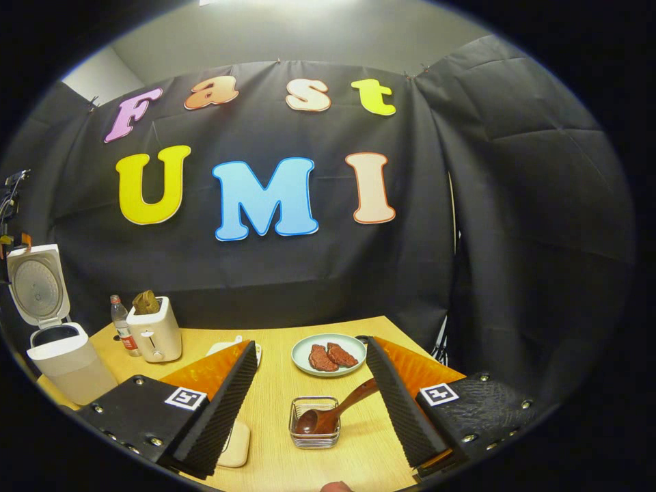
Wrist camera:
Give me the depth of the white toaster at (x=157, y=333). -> 396 mm or so.
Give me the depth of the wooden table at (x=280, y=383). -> 399 mm or so.
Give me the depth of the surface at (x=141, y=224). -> 585 mm or so.
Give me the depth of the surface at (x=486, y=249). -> 683 mm or so.
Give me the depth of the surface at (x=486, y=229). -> 685 mm or so.
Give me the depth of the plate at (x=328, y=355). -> 484 mm or so.
